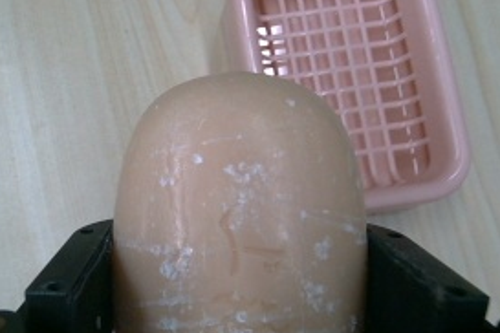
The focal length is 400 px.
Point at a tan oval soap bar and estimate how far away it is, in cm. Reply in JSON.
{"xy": [240, 255], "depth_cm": 7.2}
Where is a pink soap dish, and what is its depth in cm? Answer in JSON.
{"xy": [359, 48], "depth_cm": 18.0}
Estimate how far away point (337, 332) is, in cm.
7.7
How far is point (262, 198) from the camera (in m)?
0.073
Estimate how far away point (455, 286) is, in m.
0.066
